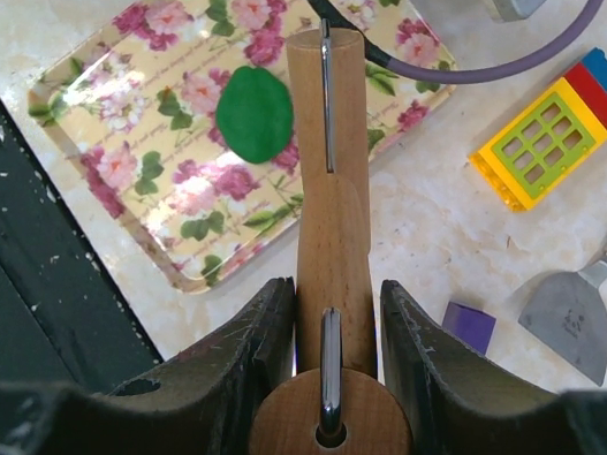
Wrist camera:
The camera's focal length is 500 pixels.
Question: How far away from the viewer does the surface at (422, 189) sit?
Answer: 420mm.

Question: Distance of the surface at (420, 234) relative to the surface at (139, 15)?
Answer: 293mm.

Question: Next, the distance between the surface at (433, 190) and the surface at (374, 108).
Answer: 86mm.

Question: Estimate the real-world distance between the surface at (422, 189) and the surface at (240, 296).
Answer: 178mm.

